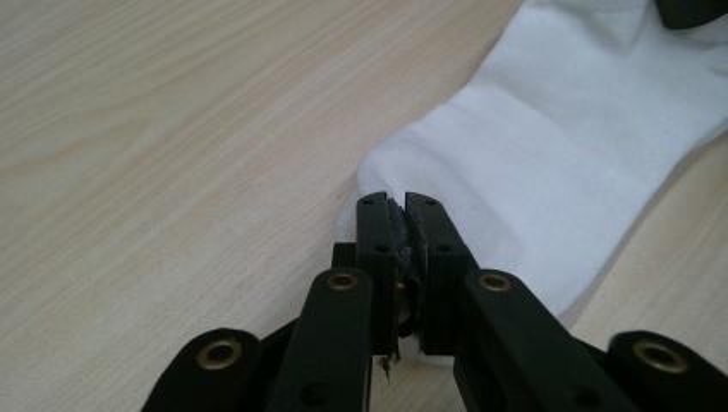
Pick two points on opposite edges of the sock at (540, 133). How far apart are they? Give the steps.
Physical span: about 8.5 cm
Opposite edges: (474, 75), (635, 217)
Span in pixels = sqrt((635 - 474)^2 + (217 - 75)^2) = 215 px
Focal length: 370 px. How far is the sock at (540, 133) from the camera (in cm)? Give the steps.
Depth = focal length * physical span / span in pixels = 370 * 8.5 / 215 = 14.6 cm
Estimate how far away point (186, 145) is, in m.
0.155
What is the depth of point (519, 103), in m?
0.159
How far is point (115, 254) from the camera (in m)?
0.132
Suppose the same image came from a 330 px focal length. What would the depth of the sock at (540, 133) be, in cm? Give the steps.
Depth = focal length * physical span / span in pixels = 330 * 8.5 / 215 = 13.0 cm
